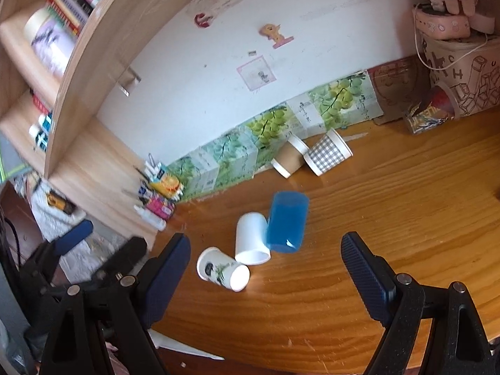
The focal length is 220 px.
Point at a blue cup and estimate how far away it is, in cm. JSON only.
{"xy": [289, 207], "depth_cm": 37.1}
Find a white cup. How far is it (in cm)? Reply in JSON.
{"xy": [252, 251], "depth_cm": 38.1}
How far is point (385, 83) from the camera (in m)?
0.428
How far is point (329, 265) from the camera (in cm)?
31.8
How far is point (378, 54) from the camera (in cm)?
38.0
